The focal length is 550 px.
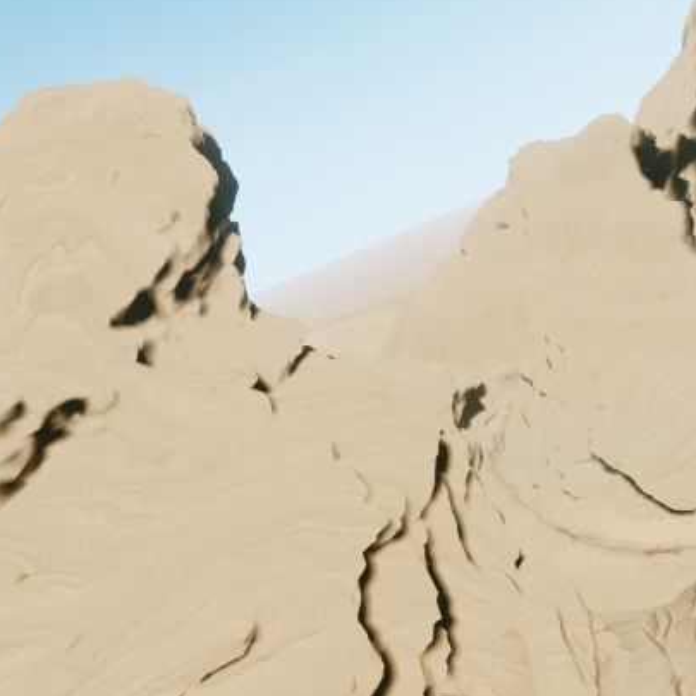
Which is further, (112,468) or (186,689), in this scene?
(112,468)

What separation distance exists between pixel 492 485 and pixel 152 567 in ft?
118

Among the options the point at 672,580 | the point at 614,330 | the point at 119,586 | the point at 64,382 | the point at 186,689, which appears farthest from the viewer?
the point at 614,330

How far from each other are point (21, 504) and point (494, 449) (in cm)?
4492

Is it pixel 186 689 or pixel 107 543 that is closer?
pixel 186 689

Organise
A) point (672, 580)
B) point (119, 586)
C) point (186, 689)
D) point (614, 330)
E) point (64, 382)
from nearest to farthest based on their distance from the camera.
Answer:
point (186, 689) < point (119, 586) < point (64, 382) < point (672, 580) < point (614, 330)

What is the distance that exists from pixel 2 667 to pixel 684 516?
39.7m

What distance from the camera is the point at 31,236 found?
30.7m

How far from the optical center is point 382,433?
101 ft

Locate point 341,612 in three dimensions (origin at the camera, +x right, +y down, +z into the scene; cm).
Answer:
(-7, 1046, 2352)

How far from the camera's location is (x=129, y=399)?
29.7 metres

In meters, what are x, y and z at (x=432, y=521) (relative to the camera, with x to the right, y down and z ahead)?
(4.61, 9.01, 29.72)

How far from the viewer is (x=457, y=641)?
89.9 feet

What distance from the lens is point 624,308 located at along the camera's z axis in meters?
49.9

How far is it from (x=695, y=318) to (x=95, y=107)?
5028cm

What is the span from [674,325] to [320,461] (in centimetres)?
3740

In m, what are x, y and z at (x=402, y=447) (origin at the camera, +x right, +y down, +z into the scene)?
(3.13, 5.24, 30.14)

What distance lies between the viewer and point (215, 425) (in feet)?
99.1

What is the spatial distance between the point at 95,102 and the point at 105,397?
1887 centimetres

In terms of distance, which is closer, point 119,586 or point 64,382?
point 119,586

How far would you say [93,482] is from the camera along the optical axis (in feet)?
92.9

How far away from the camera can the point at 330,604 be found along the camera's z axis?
23661 mm

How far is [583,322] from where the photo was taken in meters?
50.6
